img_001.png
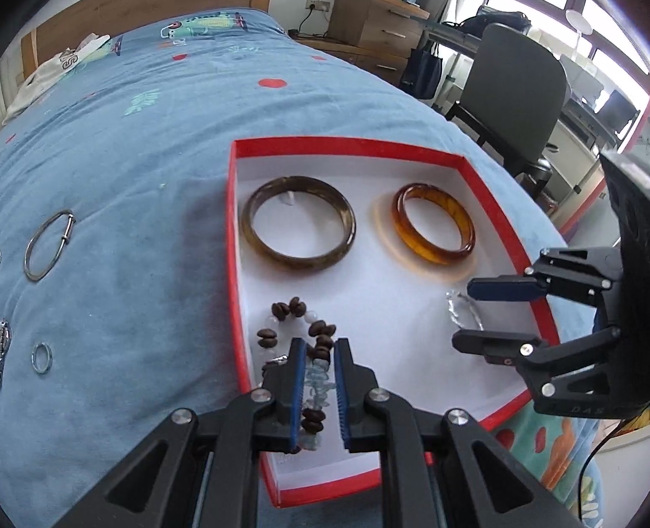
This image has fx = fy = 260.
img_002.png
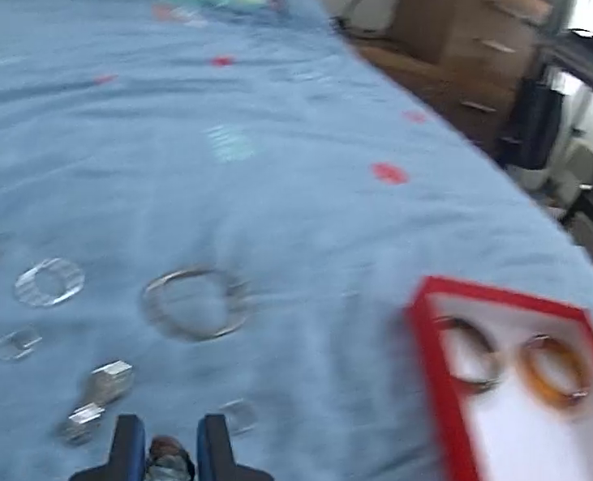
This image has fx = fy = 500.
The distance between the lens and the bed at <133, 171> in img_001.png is seventeen centimetres.
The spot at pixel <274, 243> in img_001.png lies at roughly sixteen centimetres from the camera.
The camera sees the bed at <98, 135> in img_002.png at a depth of fifty centimetres.
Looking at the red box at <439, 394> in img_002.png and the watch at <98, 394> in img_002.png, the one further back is the red box.
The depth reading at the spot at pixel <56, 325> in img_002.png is thirty centimetres.
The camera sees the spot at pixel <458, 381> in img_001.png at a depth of fourteen centimetres.
